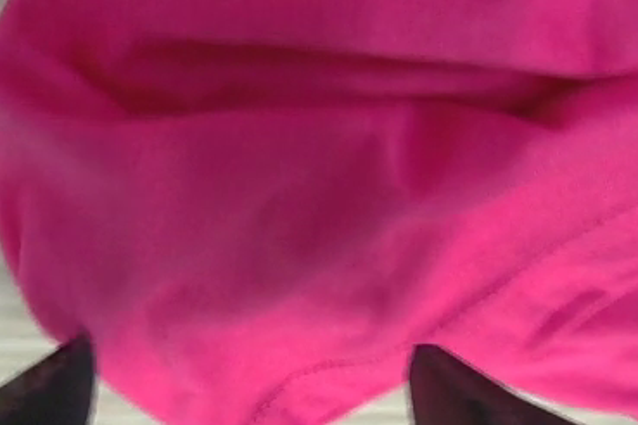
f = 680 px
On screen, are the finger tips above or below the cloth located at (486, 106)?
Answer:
below
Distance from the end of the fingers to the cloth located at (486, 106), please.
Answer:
about 70 mm
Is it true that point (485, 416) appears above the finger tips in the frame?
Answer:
no
